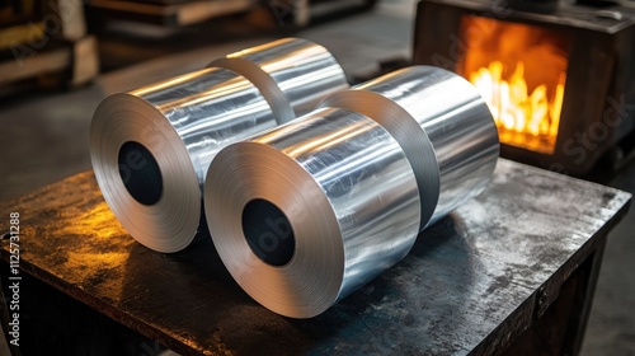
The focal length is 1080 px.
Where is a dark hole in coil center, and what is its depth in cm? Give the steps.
Position in the image: (268, 233)
Edge pixels: (250, 201), (286, 263)
Apparent size = sqrt((286 - 250)^2 + (263 - 201)^2) = 72 px
Actual size ≈ 7.6 cm
Depth = focal length * actual size / apparent size = 1080 * 7.6 / 72 = 114.0 cm
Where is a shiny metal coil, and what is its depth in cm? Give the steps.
Position in the image: (192, 134)
Edge pixels: (106, 200), (321, 47)
Apparent size = sqrt((321 - 106)^2 + (200 - 47)^2) = 264 px
Actual size ≈ 30.7 cm
Depth = focal length * actual size / apparent size = 1080 * 30.7 / 264 = 125.6 cm
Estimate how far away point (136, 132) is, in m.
1.238
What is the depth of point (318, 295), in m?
1.121
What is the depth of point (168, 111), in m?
1.206
